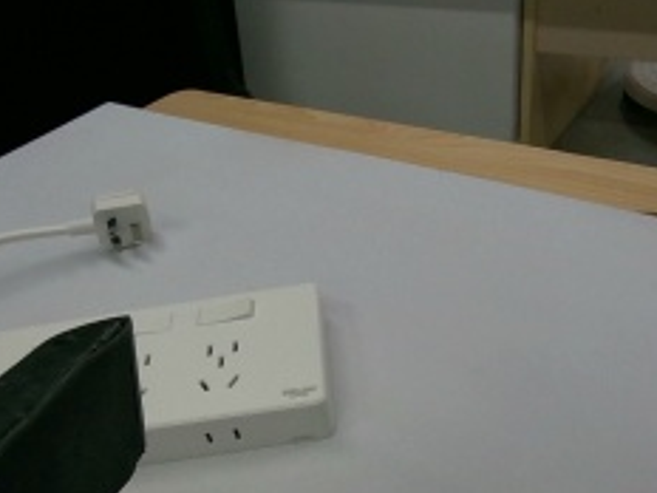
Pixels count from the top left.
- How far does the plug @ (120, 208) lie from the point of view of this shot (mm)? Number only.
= 404
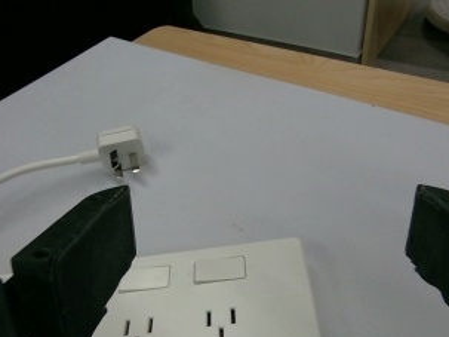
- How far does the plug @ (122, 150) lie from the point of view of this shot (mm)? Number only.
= 264
